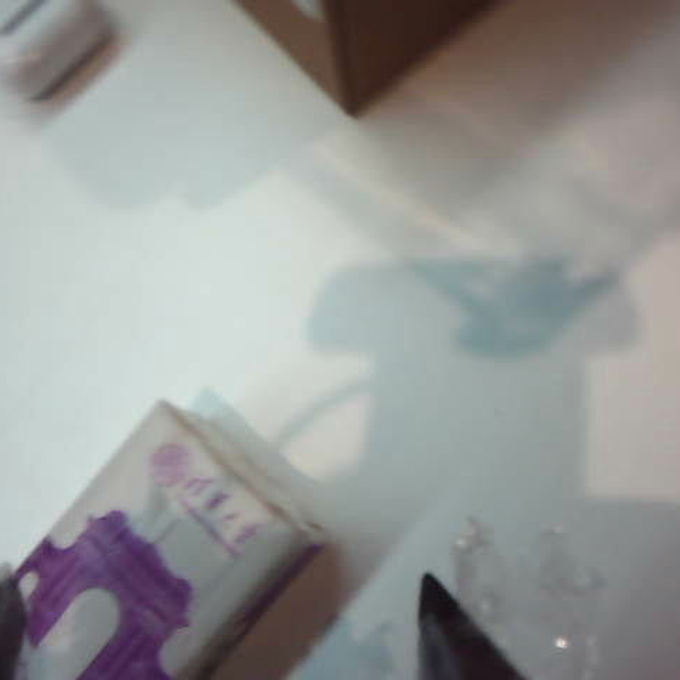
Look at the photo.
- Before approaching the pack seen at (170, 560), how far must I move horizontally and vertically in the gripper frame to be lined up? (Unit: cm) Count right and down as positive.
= (-1.5, 3.3)
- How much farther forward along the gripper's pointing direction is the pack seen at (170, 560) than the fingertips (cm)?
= 3.8
